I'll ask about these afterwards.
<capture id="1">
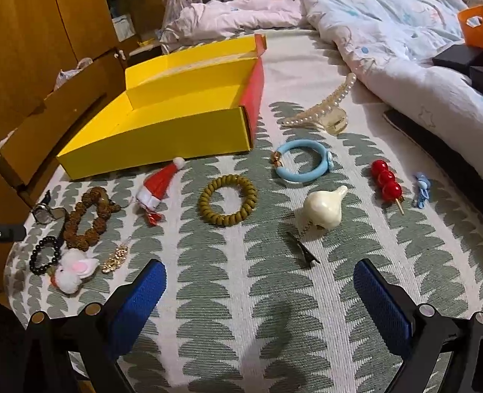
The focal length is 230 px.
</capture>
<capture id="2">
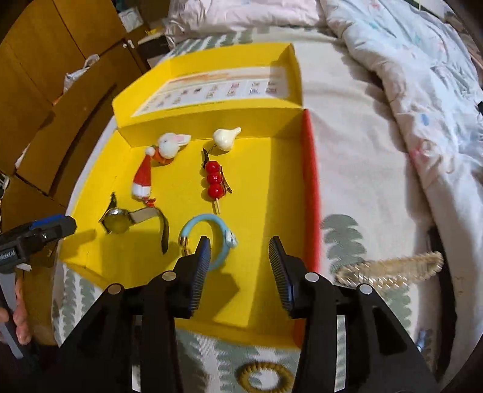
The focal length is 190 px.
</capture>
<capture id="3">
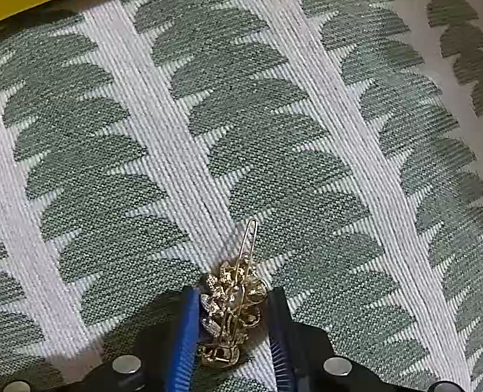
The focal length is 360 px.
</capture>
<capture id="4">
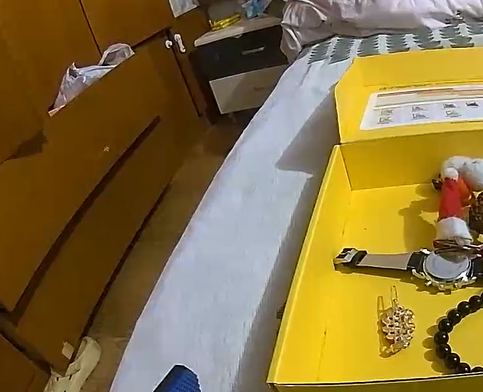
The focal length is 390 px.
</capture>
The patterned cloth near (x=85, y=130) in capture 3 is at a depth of 10.4 cm.
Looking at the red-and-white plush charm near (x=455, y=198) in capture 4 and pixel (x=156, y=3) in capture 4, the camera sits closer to the red-and-white plush charm near (x=455, y=198) in capture 4.
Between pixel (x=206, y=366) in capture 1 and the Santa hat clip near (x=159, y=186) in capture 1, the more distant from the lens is the Santa hat clip near (x=159, y=186) in capture 1.
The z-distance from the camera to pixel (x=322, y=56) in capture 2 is 36.4 cm.
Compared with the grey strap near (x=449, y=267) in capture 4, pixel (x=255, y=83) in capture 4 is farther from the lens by 137.1 cm.
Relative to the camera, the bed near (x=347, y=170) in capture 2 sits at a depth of 21.8 cm.
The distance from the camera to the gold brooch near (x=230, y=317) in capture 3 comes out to 10.4 cm.
